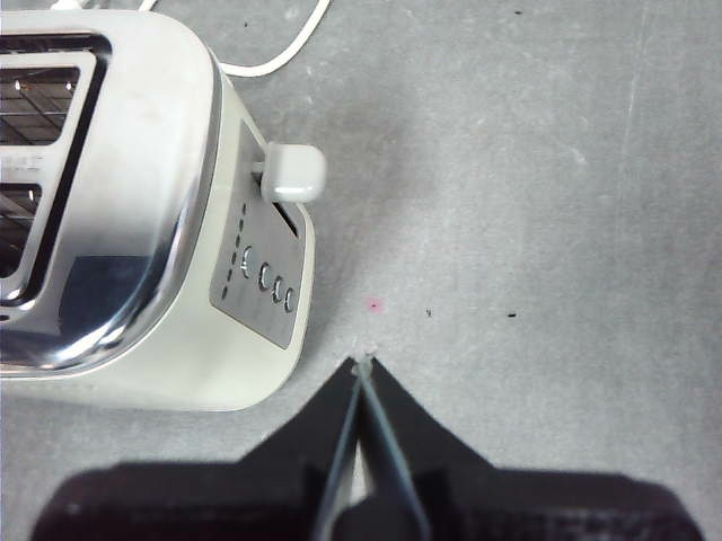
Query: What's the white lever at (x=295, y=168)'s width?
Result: 2.8 cm
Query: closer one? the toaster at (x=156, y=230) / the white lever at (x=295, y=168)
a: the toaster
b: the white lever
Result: a
